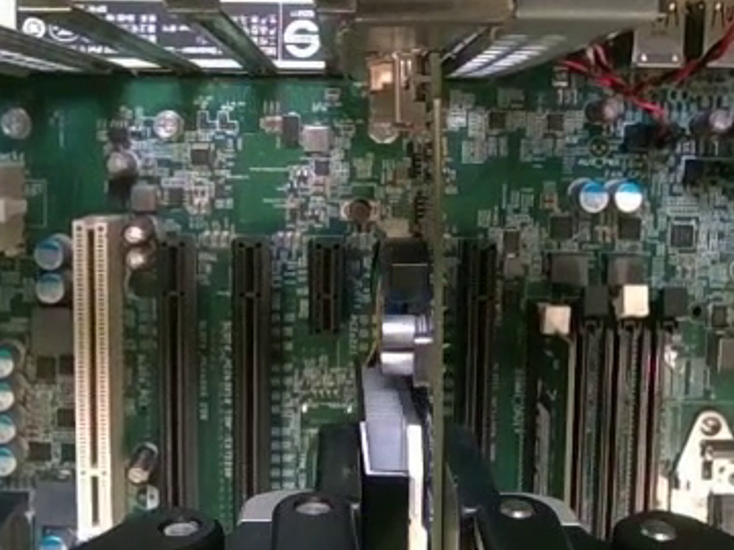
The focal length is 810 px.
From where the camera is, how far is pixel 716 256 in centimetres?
22.5

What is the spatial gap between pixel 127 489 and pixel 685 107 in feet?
0.608

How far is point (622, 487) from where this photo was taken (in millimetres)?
232

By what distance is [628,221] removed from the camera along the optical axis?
0.222 metres

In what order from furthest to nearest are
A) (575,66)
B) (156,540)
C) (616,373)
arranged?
(616,373), (575,66), (156,540)

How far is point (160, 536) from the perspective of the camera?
0.102 meters

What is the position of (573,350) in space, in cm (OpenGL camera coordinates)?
(5.6, -2.0, -22.4)

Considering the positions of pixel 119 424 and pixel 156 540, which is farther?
pixel 119 424

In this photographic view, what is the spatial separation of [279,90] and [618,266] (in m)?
0.104

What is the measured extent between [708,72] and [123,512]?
20.0 centimetres

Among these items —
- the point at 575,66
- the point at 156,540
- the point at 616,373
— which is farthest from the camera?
the point at 616,373

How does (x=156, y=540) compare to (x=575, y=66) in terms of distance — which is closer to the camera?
(x=156, y=540)

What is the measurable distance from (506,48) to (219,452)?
14.2cm

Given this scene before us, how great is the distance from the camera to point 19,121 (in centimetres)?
21.2

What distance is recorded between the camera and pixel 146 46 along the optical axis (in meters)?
0.156

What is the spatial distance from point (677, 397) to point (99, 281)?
16.2 centimetres

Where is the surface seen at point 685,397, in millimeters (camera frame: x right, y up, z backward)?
(89, -34, -232)

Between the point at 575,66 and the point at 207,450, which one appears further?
the point at 207,450

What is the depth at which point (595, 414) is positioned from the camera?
9.00 inches

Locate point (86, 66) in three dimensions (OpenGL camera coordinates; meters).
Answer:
(-0.068, 0.051, -0.190)

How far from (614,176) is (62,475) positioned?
0.569ft

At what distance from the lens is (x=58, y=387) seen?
0.731 ft

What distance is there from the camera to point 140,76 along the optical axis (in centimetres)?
21.2
